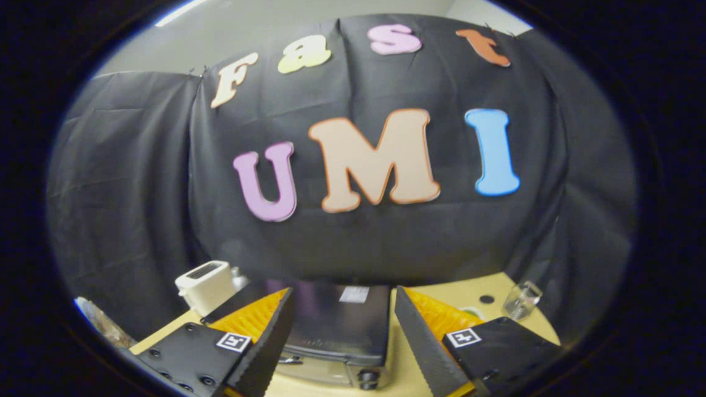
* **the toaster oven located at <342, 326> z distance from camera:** 0.242 metres
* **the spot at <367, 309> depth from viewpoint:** 0.282 metres
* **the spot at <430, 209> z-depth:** 0.560 metres
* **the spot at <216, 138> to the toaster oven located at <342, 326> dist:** 0.915 metres
